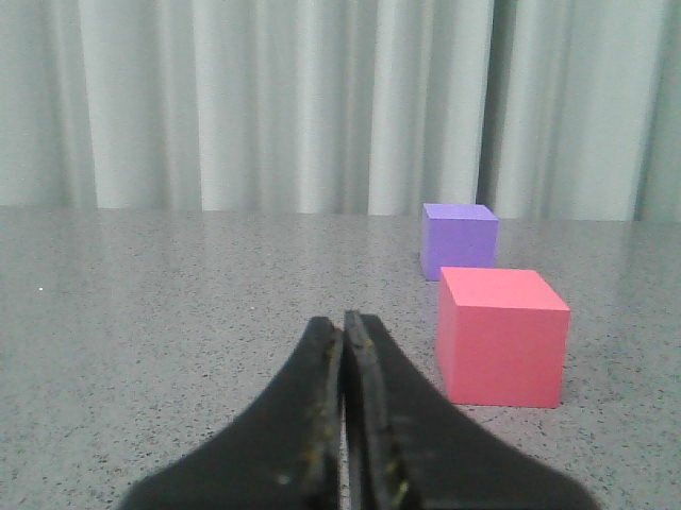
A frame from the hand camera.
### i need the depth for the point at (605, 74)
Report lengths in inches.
26.5 inches

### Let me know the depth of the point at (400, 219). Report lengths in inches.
27.4 inches

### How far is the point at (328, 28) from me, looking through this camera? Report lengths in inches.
26.4 inches

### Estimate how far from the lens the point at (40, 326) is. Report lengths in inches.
15.0 inches

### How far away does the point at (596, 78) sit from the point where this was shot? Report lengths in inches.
26.8 inches

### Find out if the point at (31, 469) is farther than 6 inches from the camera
yes

